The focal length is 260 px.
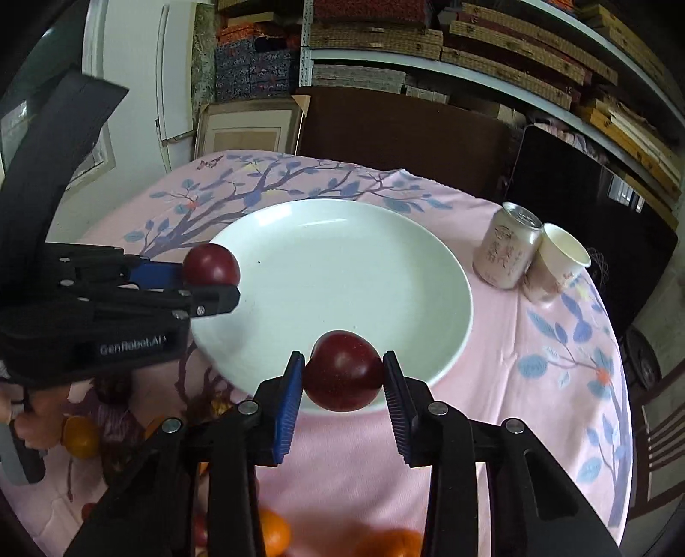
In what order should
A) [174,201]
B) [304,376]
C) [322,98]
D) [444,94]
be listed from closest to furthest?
[304,376]
[174,201]
[444,94]
[322,98]

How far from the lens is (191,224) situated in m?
0.320

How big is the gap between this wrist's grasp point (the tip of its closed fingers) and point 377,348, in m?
0.081

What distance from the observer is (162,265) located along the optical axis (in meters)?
0.144

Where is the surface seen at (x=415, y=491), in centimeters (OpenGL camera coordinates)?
(4.8, -13.3, -13.4)

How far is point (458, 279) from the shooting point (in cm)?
23.6

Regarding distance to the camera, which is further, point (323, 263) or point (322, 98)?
point (322, 98)

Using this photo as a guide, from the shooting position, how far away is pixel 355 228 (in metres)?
0.307

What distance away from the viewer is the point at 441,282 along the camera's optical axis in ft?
0.811

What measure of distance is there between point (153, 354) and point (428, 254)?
25.9 centimetres

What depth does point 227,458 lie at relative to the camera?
0.051 m

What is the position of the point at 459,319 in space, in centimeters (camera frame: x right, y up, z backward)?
(9.6, -2.3, -20.3)

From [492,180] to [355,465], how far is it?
1032 mm

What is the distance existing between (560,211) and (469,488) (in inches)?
41.47

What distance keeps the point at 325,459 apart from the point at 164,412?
126 millimetres

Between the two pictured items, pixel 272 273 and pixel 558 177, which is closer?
pixel 272 273

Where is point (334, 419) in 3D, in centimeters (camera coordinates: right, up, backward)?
(-0.7, -8.8, -16.9)

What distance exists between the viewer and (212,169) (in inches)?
17.97

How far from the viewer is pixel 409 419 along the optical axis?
71 millimetres

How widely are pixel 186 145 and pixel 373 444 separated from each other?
158.4cm

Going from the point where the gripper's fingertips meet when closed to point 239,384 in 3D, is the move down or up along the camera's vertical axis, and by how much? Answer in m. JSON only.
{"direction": "down", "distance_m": 0.020}

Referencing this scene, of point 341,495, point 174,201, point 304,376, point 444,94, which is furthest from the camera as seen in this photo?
point 444,94

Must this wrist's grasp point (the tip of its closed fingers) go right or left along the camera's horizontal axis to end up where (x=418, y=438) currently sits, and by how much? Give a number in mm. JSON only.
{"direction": "right", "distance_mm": 20}

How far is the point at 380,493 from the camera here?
0.440ft

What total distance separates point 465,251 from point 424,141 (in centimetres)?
75.5

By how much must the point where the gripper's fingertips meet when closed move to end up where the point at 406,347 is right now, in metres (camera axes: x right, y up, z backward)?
(0.050, -0.008, -0.078)

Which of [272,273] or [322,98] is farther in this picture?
[322,98]
